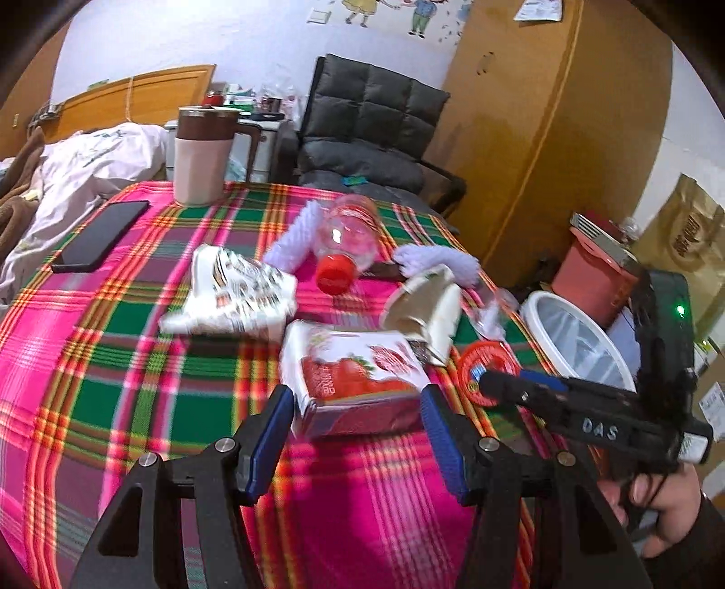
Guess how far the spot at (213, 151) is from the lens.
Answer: Approximately 26.5 cm
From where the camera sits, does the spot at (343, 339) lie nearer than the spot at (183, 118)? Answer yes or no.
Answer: Yes
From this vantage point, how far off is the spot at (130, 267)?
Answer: Approximately 19.2 cm
